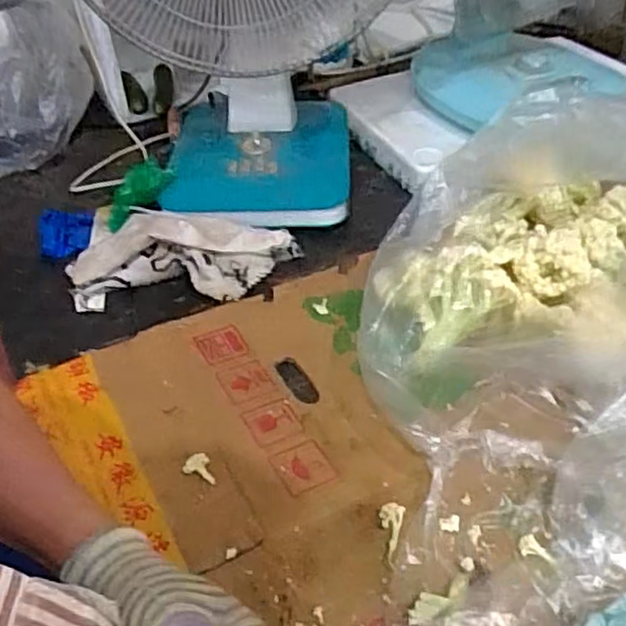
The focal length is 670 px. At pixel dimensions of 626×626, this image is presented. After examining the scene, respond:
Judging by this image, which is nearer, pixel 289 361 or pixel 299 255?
pixel 289 361

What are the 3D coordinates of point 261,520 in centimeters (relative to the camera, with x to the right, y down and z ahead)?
(-4.2, 16.9, 53.9)

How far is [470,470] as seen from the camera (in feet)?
1.851

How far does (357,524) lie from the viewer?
21.01 inches

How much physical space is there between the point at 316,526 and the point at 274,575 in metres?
0.052

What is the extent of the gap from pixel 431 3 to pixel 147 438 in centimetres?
120.2

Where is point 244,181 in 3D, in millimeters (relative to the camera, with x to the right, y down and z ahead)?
(-91, -173, 881)

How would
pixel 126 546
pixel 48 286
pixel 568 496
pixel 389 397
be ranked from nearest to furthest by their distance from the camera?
pixel 126 546, pixel 568 496, pixel 389 397, pixel 48 286

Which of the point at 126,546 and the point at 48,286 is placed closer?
the point at 126,546

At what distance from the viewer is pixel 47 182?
105.2cm

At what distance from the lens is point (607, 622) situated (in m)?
0.420

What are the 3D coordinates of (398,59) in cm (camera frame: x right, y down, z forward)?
(15.8, -47.2, 126.8)

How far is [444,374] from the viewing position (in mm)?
603

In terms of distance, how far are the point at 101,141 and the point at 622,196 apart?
0.786 m

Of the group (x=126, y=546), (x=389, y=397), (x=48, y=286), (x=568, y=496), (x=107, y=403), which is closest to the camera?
(x=126, y=546)

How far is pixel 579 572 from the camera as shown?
0.485 metres

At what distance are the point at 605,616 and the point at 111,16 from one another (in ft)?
2.531

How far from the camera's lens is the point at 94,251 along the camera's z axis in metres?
0.797

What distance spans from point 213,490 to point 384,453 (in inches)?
6.03

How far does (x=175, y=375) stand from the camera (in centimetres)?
66.8

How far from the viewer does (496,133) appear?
0.673 meters

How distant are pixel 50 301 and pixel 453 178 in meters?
0.490

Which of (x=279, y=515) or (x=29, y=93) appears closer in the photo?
(x=279, y=515)
